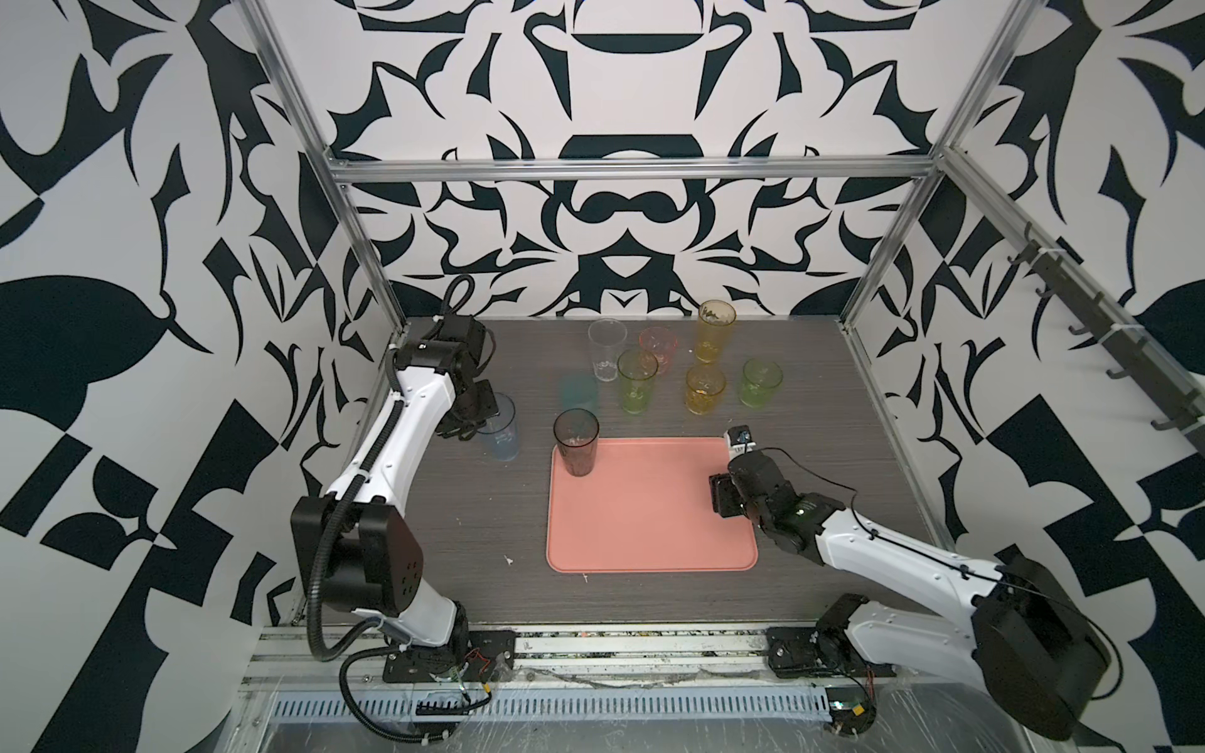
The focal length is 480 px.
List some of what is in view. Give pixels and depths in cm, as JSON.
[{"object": "clear glass", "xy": [607, 346], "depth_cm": 104.5}, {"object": "dark smoky glass", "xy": [577, 432], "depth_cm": 87.6}, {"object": "pink tray", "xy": [644, 505], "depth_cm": 93.6}, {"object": "small circuit board", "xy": [850, 710], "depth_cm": 71.7}, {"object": "pink glass", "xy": [662, 350], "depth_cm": 116.0}, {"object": "short amber glass", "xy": [701, 379], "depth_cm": 101.2}]
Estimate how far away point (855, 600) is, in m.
0.676
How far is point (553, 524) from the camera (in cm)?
89.6
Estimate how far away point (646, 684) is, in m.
0.733
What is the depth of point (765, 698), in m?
0.724
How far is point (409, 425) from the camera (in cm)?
50.9
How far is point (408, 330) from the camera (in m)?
1.242
